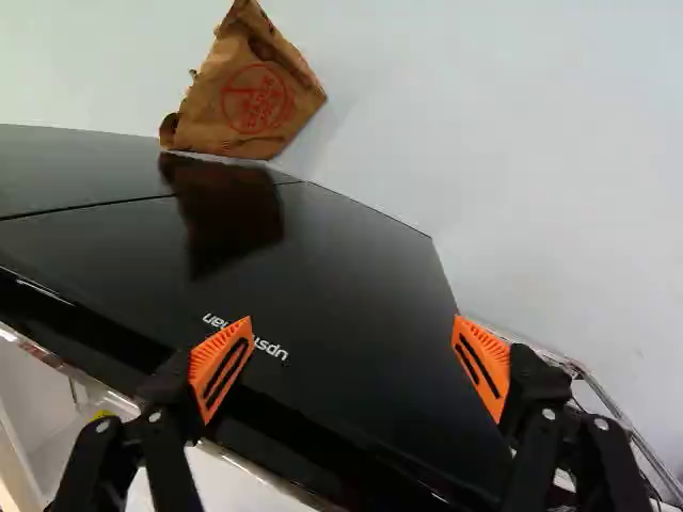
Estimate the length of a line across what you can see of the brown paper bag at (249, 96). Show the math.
Real size ≈ 31.9 cm
Edges: (199, 67), (302, 127)
Apparent size = √((302 - 199)² + (127 - 67)²) = 119 px
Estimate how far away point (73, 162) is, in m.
0.354
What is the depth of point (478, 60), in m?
0.696
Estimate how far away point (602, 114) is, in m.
0.684
